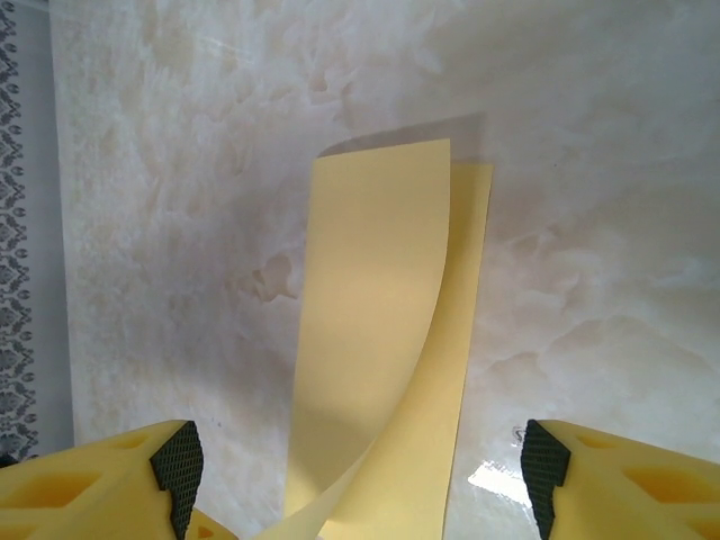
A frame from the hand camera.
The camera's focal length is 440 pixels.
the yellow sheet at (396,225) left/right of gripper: right
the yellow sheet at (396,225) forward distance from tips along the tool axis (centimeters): 12
